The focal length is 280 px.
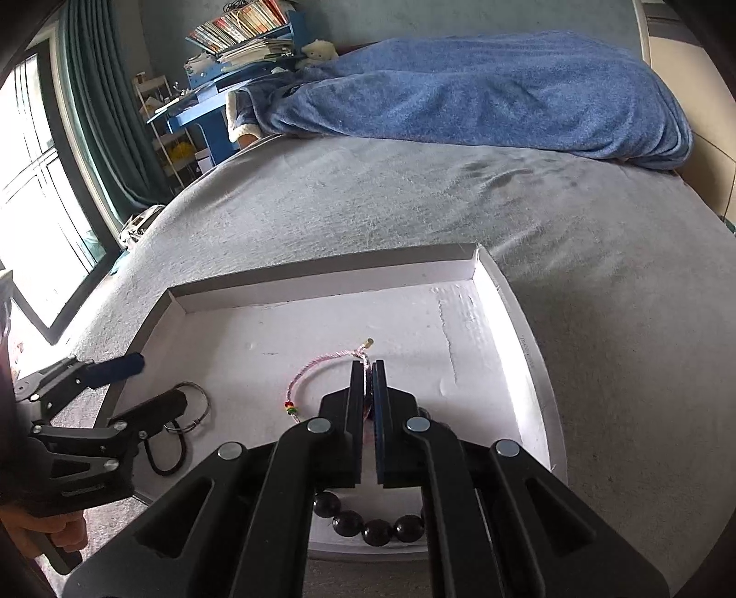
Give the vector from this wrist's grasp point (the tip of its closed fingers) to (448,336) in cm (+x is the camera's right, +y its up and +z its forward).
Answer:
(5.5, 1.3, 5.5)

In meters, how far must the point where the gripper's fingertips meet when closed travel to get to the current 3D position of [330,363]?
0.062

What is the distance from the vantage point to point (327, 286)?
0.741 ft

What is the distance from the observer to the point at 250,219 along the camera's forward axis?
38.1 cm

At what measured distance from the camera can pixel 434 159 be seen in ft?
1.491

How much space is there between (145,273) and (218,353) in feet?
0.847

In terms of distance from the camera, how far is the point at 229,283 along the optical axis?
22.8 cm

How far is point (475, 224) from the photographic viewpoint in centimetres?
27.7

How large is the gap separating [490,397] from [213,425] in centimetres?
18.1

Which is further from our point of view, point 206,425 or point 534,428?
point 206,425

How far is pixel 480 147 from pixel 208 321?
0.613 m

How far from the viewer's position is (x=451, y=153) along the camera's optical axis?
0.491m

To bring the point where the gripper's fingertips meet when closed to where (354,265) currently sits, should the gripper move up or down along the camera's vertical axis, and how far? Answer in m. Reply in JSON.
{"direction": "up", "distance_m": 0.064}

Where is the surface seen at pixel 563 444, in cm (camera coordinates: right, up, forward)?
(8.7, -6.2, 8.9)

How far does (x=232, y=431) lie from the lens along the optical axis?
0.519ft

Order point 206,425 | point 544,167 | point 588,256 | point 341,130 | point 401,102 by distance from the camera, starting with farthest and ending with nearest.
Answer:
point 341,130
point 401,102
point 544,167
point 588,256
point 206,425

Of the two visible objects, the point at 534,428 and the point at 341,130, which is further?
the point at 341,130

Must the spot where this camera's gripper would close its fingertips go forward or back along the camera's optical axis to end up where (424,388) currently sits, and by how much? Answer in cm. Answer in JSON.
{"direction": "forward", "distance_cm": 3.2}

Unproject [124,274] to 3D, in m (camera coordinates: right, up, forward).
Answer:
(-0.397, 0.045, 0.342)

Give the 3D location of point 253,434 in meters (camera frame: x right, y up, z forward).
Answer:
(-0.070, -0.084, 0.156)

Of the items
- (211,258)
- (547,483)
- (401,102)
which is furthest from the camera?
(401,102)

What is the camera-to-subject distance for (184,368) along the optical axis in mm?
203

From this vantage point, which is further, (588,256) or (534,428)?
(588,256)

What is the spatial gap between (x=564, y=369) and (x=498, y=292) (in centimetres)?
7.1

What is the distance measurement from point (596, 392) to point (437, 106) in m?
0.679

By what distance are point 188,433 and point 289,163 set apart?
568 millimetres

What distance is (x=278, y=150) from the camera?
0.641 m
